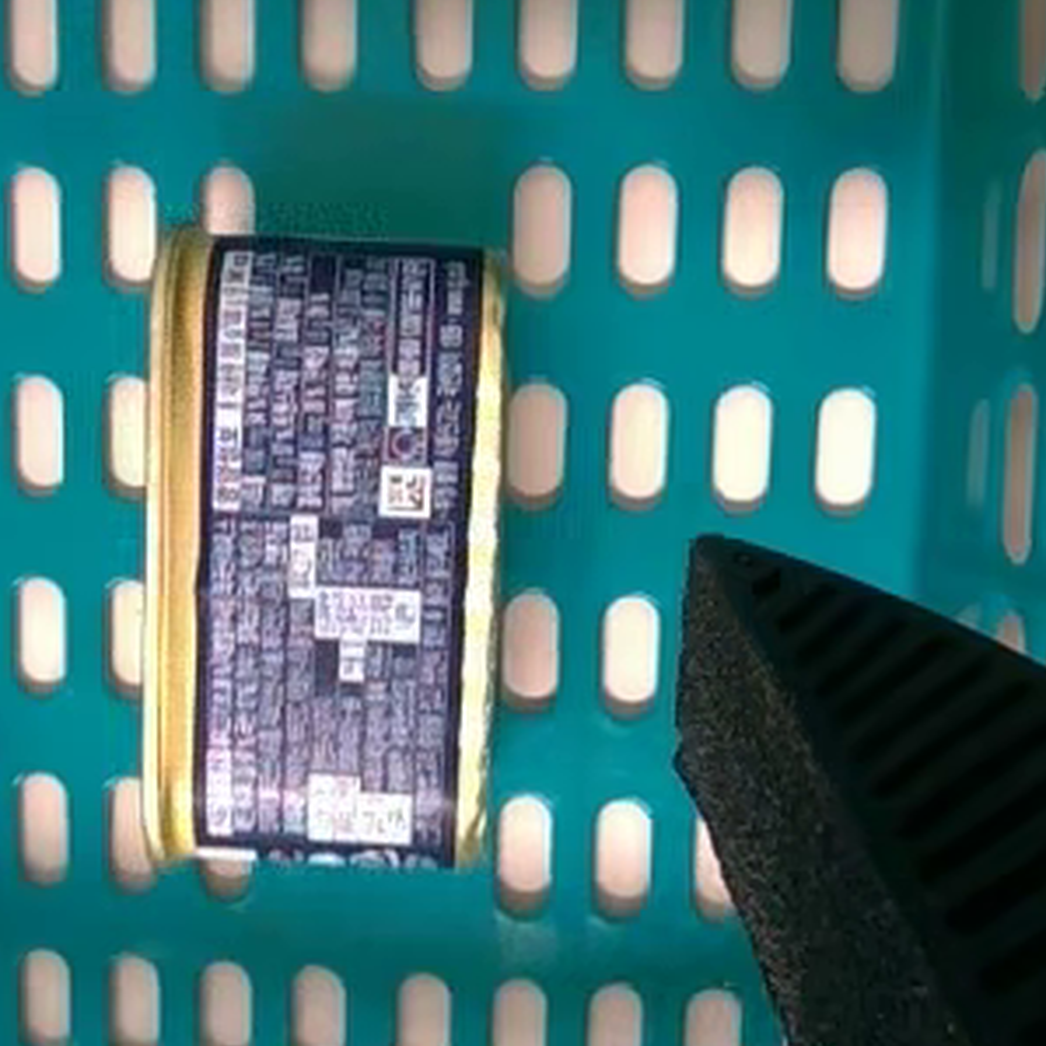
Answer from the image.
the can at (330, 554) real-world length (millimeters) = 92
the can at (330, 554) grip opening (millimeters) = 51
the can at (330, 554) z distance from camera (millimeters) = 198
